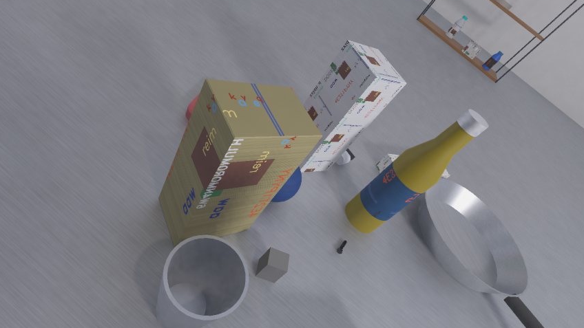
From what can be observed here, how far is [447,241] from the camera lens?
1.963ft

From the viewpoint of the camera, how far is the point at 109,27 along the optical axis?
51.9 centimetres

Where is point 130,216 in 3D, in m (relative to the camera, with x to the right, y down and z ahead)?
(-0.172, 0.056, 0.344)

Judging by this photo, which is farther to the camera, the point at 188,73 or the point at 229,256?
the point at 188,73

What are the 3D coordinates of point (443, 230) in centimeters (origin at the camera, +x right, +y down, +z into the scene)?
(28.9, 12.6, 61.5)

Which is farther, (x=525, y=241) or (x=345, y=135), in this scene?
(x=525, y=241)

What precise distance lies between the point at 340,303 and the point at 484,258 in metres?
0.381

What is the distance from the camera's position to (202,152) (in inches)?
10.84

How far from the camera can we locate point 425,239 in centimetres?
57.0

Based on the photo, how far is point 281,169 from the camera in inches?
12.13

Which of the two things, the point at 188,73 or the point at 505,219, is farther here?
the point at 505,219

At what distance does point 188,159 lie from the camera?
0.981ft

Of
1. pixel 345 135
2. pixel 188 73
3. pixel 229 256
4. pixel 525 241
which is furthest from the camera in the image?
pixel 525 241

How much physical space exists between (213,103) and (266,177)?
89 mm

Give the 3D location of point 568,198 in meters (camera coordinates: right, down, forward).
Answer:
(0.992, 0.124, 1.151)

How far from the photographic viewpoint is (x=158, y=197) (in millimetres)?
372

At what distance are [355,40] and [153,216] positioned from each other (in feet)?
3.121

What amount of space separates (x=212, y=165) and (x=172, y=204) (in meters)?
0.106

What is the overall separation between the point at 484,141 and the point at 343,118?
34.36 inches

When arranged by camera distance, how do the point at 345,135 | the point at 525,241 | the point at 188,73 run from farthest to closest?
the point at 525,241, the point at 188,73, the point at 345,135

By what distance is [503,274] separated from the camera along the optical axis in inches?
23.76

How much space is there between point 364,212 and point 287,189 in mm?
140

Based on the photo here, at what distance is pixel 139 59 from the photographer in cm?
50.6
